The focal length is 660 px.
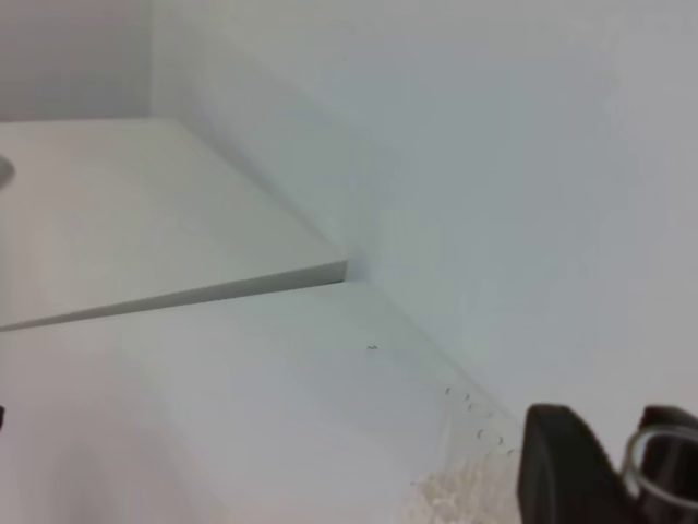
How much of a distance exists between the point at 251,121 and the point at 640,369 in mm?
745

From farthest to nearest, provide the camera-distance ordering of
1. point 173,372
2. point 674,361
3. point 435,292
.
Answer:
point 435,292
point 173,372
point 674,361

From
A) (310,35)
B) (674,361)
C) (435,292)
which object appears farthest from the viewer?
(310,35)

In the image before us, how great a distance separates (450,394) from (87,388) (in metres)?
0.366

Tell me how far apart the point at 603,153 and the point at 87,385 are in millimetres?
504

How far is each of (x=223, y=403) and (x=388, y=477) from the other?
0.169 metres

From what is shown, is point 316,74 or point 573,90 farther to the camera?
point 316,74

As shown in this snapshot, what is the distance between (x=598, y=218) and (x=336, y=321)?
323mm

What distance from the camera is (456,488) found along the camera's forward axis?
0.485m

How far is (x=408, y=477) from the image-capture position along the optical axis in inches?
23.22

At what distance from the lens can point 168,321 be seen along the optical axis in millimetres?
727

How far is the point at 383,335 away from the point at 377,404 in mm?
128

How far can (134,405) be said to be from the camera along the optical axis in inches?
23.84

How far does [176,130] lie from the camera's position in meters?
1.249

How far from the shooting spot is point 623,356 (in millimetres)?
585

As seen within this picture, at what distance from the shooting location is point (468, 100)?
0.695 metres

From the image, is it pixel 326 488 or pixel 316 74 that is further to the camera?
pixel 316 74

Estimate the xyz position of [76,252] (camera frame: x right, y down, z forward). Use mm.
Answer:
(-319, -35, 820)

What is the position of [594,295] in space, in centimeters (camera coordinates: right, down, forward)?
(23.2, 1.3, 60.2)

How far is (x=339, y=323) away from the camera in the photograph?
786 mm

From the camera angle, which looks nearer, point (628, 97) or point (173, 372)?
point (628, 97)

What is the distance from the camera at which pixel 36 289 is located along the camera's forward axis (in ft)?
2.417

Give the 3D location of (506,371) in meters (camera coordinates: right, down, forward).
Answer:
(0.180, 0.096, 0.707)
